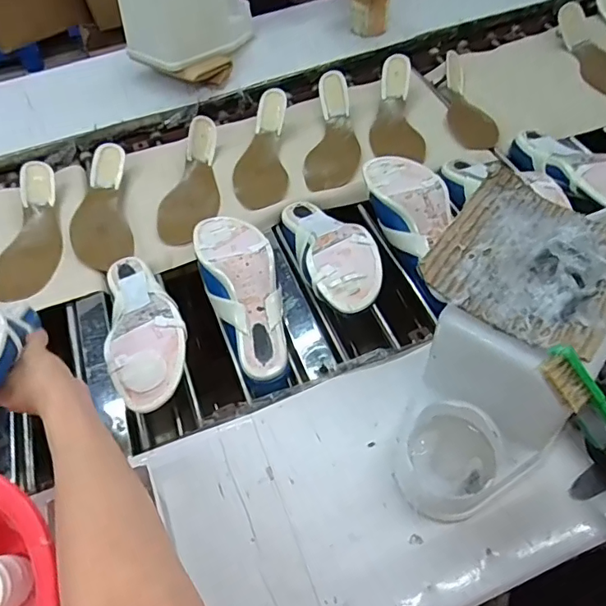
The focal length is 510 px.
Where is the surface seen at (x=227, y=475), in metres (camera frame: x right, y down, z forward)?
(-0.080, 0.181, 0.538)

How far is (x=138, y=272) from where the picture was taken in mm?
711

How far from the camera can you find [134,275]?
0.71 metres

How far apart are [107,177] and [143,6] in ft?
0.99

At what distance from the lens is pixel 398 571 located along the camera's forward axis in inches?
18.62

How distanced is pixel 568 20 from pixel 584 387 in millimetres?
1111

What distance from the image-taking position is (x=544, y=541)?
1.576ft

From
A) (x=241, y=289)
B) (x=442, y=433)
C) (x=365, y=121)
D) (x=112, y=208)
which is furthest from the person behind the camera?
(x=365, y=121)

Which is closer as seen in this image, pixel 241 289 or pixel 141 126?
pixel 241 289

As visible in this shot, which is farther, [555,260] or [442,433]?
[442,433]

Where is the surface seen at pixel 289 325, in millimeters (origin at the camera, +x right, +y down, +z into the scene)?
(-19, 31, 702)

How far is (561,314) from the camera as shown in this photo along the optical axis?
16.48 inches

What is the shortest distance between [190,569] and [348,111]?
79.2 cm

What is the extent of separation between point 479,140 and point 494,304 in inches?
23.32

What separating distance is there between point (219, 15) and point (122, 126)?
0.911ft

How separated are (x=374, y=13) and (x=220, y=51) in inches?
12.26

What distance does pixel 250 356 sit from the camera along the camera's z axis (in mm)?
621

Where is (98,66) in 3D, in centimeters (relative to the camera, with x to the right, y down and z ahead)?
(-41.3, -47.6, 103.2)

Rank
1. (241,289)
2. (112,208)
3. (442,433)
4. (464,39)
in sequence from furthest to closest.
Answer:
(464,39) > (112,208) > (241,289) > (442,433)

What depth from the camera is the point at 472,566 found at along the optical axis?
0.47m

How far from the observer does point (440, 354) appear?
480 mm

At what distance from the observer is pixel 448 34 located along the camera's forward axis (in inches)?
43.42

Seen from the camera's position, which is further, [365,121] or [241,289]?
[365,121]
